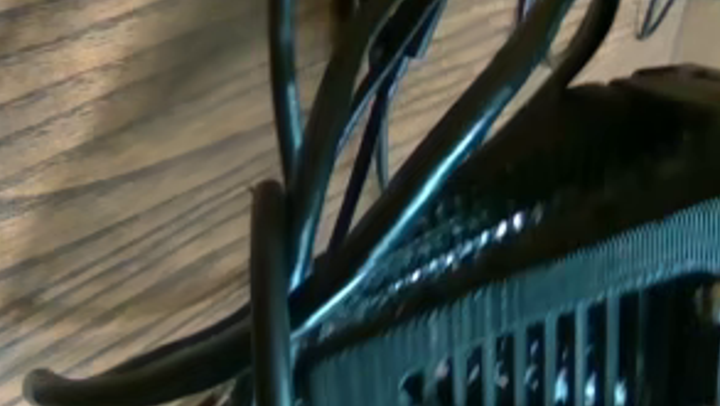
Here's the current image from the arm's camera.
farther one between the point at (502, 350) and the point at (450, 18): The point at (450, 18).
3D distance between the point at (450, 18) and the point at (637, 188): 7.2 in.
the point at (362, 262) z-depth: 4.9 in.
